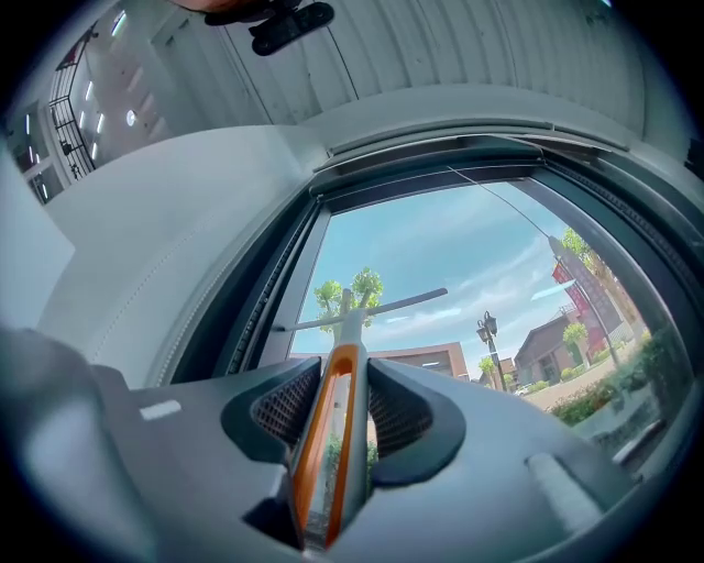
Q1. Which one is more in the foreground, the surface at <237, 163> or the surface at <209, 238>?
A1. The surface at <209, 238>.

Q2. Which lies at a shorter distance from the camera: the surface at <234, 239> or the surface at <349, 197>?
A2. The surface at <234, 239>.

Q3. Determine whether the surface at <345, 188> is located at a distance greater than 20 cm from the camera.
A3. Yep.

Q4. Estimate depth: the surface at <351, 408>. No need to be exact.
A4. 7 cm.

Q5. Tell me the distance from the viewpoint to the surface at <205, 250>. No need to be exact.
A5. 21 cm.

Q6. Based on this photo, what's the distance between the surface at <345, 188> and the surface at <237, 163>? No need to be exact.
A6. 31 cm.

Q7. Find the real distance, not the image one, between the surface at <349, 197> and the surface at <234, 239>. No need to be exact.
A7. 36 cm.

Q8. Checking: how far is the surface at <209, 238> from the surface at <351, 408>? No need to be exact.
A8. 30 cm.

